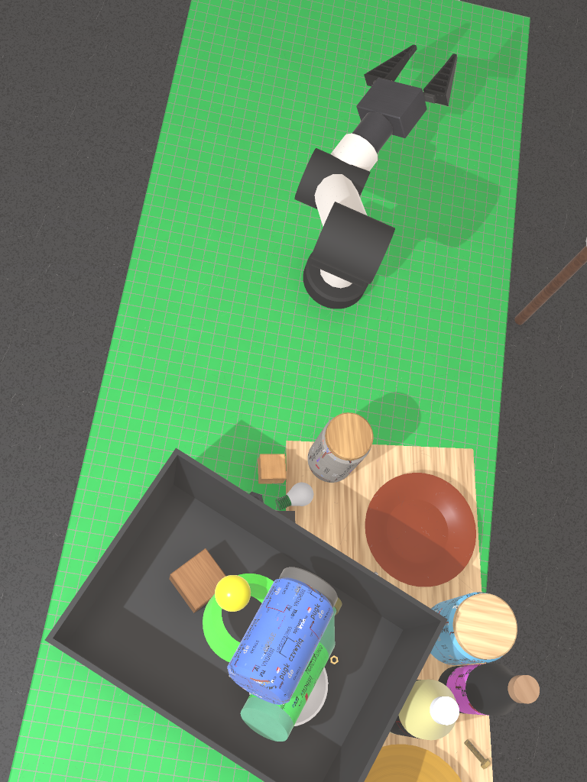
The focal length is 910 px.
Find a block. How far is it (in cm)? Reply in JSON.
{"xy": [197, 580], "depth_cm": 114.8}
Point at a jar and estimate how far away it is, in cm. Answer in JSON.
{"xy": [475, 629], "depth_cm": 110.1}
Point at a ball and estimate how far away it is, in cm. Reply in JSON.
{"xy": [232, 592], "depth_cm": 105.8}
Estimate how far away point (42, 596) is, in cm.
206.2
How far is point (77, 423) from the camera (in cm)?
219.8
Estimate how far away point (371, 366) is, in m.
1.340
